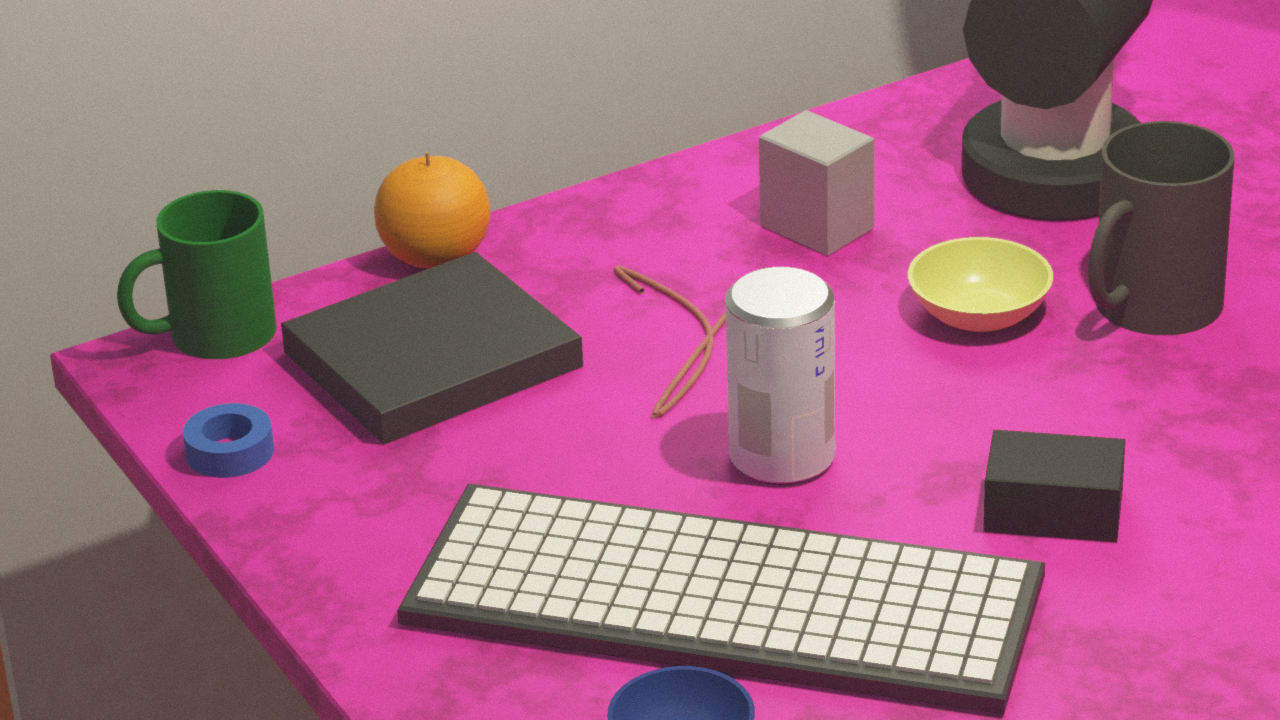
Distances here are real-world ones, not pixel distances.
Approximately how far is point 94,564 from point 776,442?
0.747 metres

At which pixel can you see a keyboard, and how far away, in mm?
[729,596], 1875 mm

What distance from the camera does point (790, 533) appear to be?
1924mm

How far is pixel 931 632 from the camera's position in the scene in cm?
184.0

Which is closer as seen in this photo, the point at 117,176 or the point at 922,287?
the point at 922,287

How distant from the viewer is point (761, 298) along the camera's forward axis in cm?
194.8

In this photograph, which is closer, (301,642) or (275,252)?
(301,642)

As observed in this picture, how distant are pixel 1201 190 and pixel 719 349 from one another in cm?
32.8

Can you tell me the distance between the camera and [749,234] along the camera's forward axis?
7.373ft

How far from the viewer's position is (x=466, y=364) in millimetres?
2077

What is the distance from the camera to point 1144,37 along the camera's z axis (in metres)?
2.470

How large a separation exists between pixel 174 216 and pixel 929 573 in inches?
22.96

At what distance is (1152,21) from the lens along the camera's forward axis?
8.174 ft

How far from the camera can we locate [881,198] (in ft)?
7.487

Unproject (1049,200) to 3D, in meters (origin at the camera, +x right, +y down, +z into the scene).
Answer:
(0.283, -0.110, 2.235)

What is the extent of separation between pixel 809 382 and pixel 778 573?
129 mm

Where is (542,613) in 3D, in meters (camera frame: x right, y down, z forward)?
(-0.056, 0.146, 1.868)

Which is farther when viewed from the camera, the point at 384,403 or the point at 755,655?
the point at 384,403
